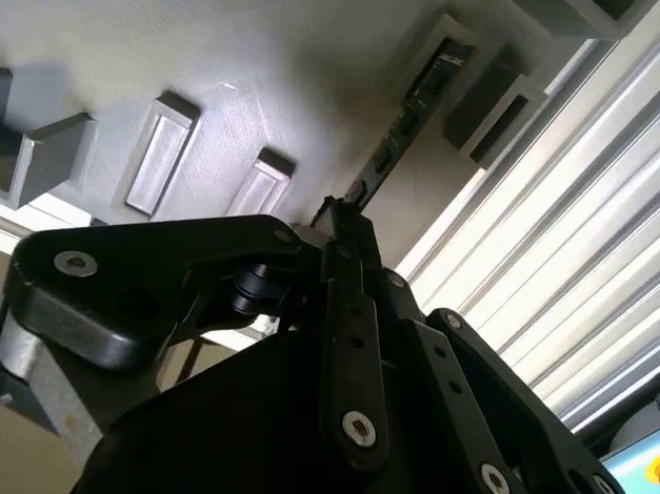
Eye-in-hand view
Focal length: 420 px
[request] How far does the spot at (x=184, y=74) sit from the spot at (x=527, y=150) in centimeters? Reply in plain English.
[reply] Around 15.8 centimeters.
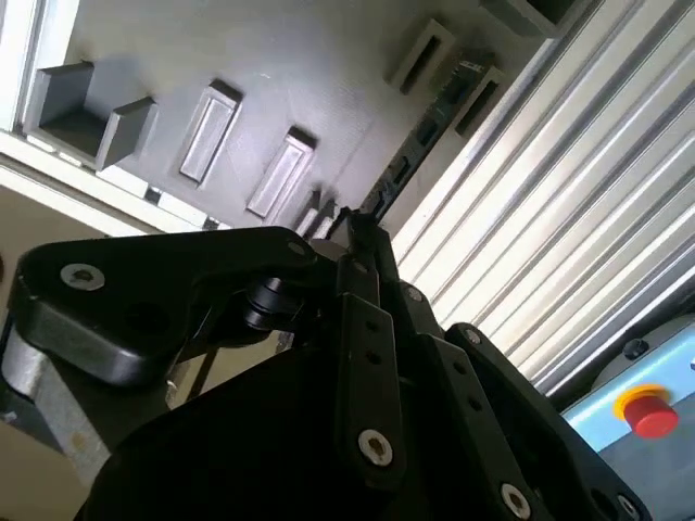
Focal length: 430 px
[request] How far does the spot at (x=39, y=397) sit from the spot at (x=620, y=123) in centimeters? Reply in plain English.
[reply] Around 29.2 centimeters.
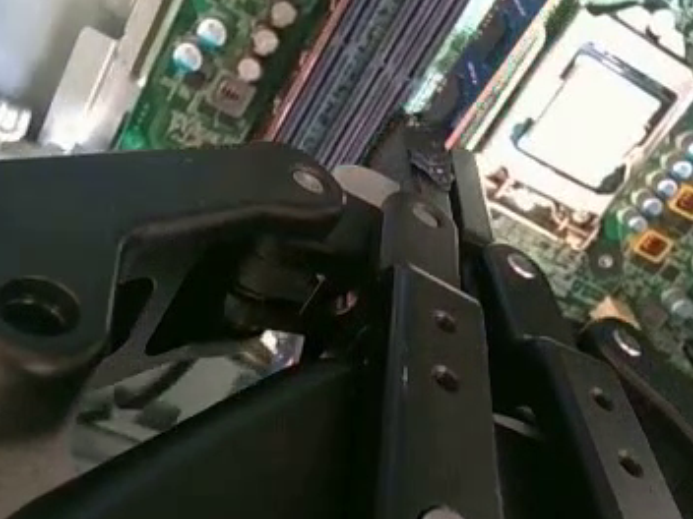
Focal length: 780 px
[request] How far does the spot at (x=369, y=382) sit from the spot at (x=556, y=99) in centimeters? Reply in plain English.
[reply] Around 15.9 centimeters.
